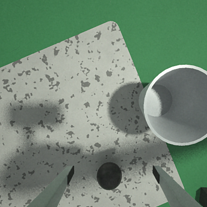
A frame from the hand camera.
<question>Depth estimate for point (118, 85), please. Answer in a sentence.</question>
<answer>The depth is 25.6 cm.</answer>
<question>Depth estimate for the cup seen at (182, 104), please. Answer in a sentence.</question>
<answer>The depth is 21.9 cm.</answer>
<question>Depth estimate for point (189, 168), please. Answer in a sentence.</question>
<answer>The depth is 26.2 cm.</answer>
